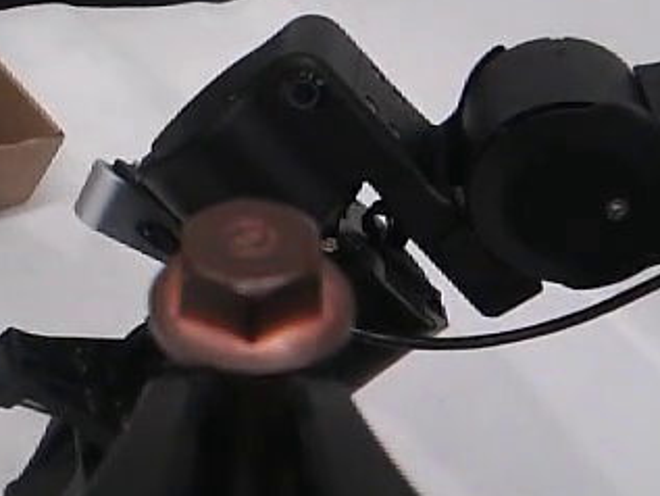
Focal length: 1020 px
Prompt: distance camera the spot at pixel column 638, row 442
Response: 28.7 inches

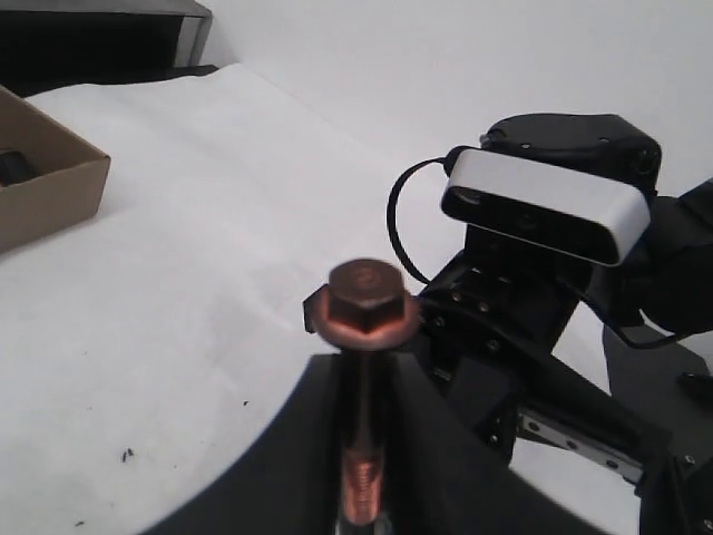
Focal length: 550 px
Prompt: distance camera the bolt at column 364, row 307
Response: 3.6 inches

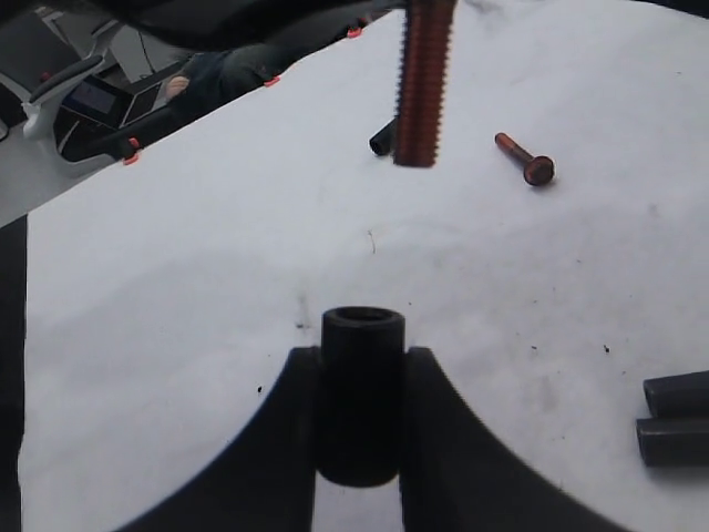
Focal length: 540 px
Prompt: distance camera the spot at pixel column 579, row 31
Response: 20.4 inches

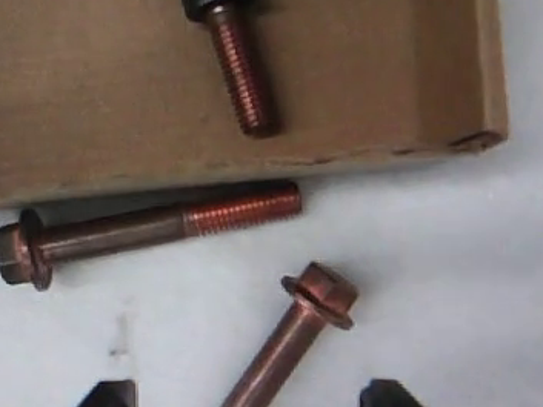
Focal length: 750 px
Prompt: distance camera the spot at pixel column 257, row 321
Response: 7.8 inches

